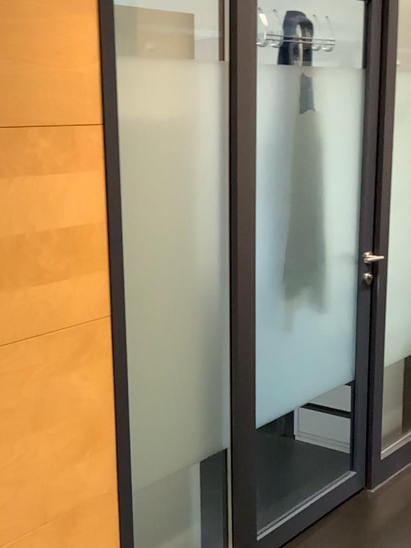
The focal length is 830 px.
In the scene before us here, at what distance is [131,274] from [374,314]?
4.71 ft

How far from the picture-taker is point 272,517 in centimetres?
328

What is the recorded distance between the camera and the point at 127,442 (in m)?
2.41

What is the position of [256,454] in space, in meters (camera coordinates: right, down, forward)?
(0.24, 0.85, 3.90)

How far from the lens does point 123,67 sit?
240cm

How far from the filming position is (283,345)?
311cm

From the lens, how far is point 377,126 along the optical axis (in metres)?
3.45

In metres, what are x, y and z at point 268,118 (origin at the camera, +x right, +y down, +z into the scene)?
(0.22, -0.54, 2.95)

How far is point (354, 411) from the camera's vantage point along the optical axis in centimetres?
352

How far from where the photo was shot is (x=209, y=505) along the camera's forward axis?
3.32 m

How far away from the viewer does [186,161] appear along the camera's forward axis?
252cm

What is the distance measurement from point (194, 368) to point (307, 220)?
2.83 ft

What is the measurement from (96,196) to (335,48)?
267cm

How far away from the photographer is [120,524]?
234 centimetres

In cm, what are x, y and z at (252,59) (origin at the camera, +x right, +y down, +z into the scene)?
(16, -72, 287)
